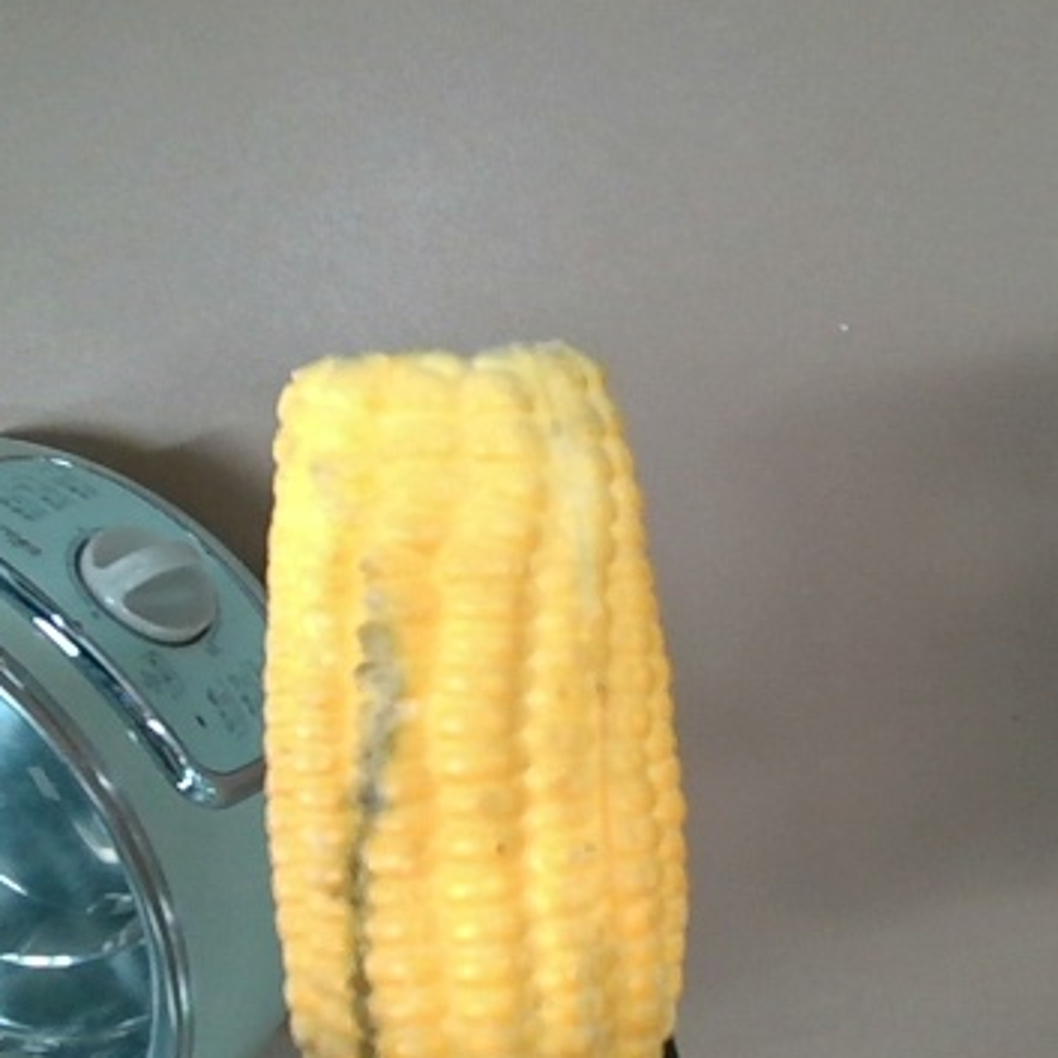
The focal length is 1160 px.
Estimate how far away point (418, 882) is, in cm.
11.5
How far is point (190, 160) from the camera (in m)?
0.363
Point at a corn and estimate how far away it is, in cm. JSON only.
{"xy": [475, 801], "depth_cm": 11.4}
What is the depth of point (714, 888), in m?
0.409
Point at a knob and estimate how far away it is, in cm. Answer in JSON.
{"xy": [148, 576], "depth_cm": 34.0}
